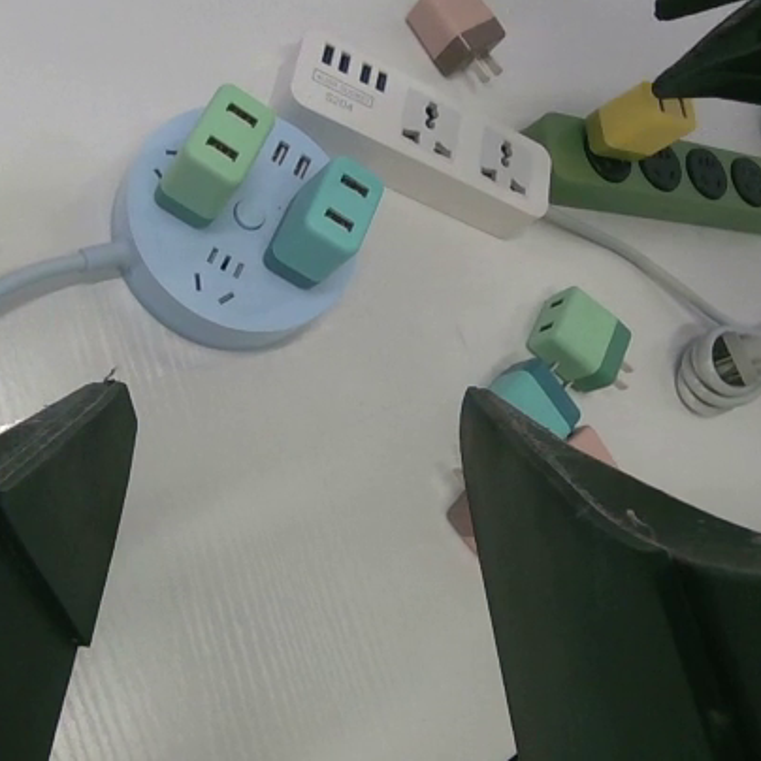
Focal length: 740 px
Query: To list the yellow plug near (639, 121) after the white power strip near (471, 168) when naming things across the image from one edge to the other, which edge, left or right, do you begin at?
Result: left
Query: From the camera's perspective, if the gripper moves sideways to knock the white power strip aside, is the gripper side closest to the white power strip its left or right?
Result: right
